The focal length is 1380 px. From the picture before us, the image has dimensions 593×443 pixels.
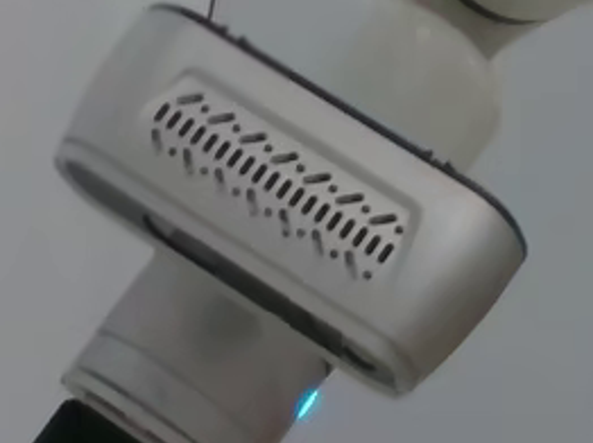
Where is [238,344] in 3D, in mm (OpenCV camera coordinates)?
(-16, 33, 371)

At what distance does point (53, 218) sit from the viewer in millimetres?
861

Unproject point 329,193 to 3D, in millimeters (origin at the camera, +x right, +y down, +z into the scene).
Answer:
(8, -7, 346)

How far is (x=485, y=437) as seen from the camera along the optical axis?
35.96 inches

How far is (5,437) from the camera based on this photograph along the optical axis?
0.841 meters

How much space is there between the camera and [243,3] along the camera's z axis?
1022 mm

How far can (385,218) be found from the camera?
13.55 inches

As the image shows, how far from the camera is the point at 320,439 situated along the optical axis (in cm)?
94.5

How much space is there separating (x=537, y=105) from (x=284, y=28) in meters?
0.194

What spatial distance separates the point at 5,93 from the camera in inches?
31.36

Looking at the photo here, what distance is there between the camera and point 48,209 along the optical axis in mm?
855

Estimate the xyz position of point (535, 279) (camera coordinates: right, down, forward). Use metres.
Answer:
(0.160, 0.039, 0.924)

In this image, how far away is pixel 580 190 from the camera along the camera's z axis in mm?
926
